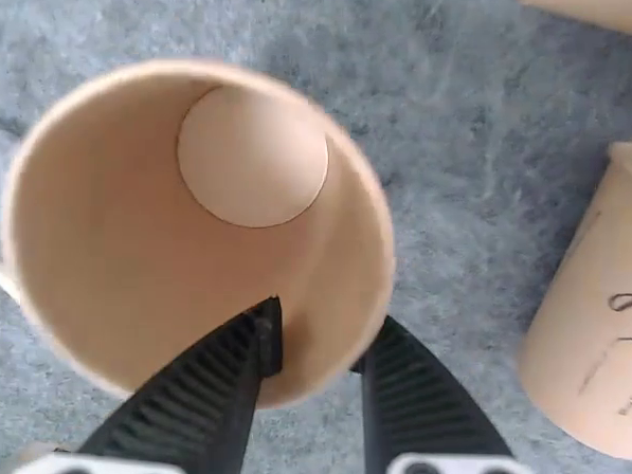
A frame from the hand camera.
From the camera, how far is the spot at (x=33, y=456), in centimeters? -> 22.2 cm
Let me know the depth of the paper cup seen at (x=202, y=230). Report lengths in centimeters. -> 16.2 cm
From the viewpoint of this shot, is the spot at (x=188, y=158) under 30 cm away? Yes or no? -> yes
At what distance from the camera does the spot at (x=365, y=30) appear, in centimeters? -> 15.6 cm
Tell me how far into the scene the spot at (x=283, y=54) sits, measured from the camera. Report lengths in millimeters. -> 158 mm
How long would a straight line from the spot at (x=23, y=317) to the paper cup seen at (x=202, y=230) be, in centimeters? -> 9.1 cm
